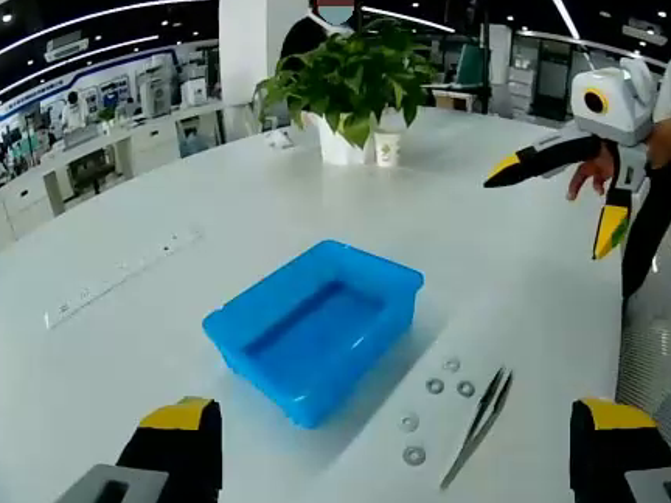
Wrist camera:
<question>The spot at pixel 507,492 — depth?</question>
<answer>Judging by eye, the spot at pixel 507,492 is 0.5 feet from the camera.</answer>
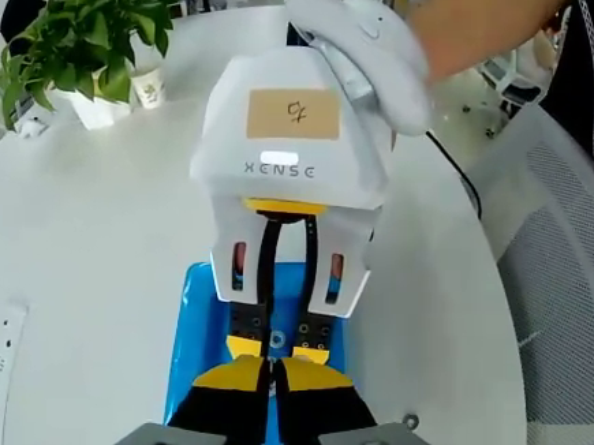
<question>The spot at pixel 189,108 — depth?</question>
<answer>Judging by eye, the spot at pixel 189,108 is 1.6 feet from the camera.</answer>
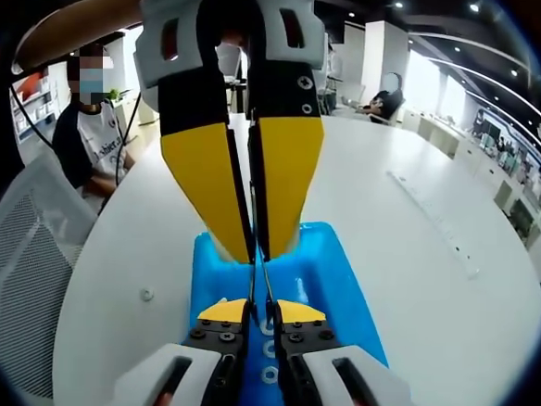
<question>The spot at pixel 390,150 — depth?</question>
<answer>Judging by eye, the spot at pixel 390,150 is 1.6 feet from the camera.</answer>
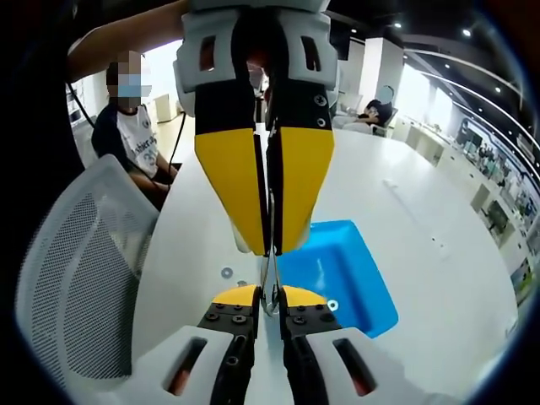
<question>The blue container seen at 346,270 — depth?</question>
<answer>Judging by eye, the blue container seen at 346,270 is 0.8 feet from the camera.</answer>
